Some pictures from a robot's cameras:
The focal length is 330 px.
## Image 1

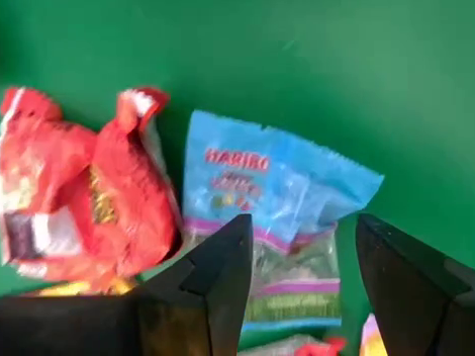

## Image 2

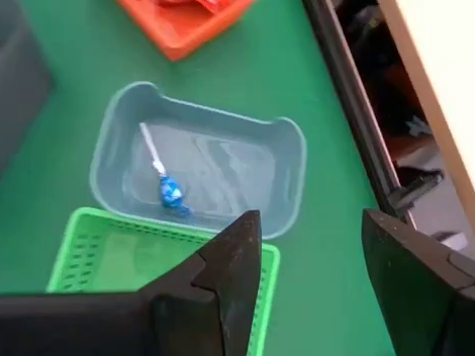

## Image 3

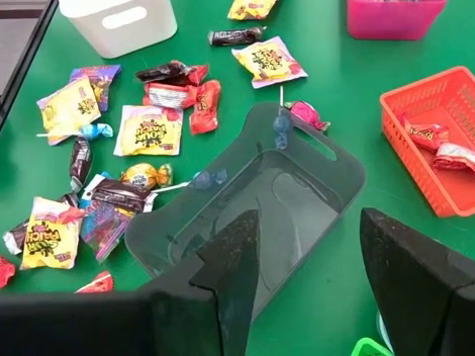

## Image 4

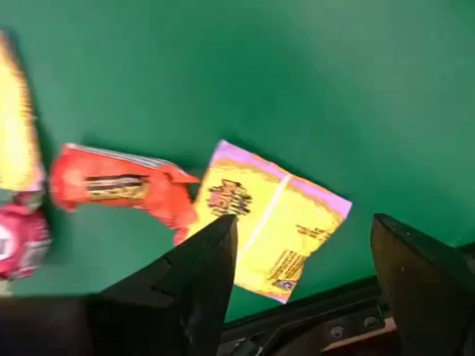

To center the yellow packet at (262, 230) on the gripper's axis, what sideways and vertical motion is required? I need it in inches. 0.7 to the left and 1.5 down
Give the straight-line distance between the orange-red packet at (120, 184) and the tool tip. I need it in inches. 4.0
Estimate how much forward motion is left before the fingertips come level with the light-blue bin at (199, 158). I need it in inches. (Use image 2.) 7.8
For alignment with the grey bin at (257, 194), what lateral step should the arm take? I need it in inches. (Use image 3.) 1.4 to the left
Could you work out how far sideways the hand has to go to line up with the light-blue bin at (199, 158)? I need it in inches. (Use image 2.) 3.3 to the left
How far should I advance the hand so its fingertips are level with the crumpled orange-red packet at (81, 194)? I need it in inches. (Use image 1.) 0.9
